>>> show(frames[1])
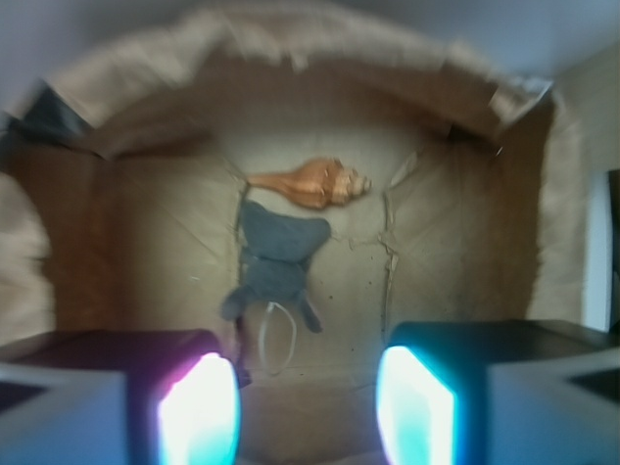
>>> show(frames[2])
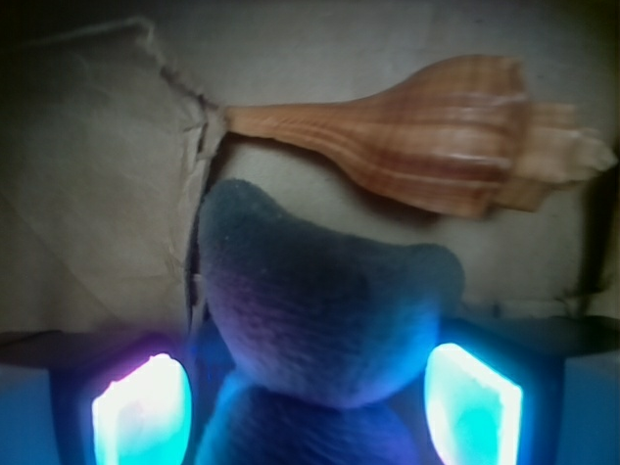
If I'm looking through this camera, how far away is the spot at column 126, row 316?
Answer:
about 3.0 in
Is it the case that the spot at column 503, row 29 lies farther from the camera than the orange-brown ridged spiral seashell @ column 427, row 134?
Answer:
yep
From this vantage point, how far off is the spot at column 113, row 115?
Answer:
about 2.8 in
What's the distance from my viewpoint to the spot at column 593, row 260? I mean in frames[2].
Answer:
about 3.3 in
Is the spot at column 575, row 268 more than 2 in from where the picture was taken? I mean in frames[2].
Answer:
yep
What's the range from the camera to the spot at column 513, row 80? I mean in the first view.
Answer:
about 4.0 in
